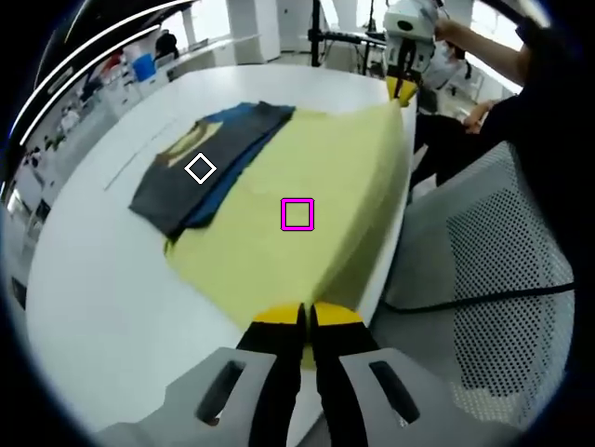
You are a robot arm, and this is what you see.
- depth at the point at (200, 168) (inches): 10.7
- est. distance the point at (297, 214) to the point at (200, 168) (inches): 7.3
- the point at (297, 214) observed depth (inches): 8.2
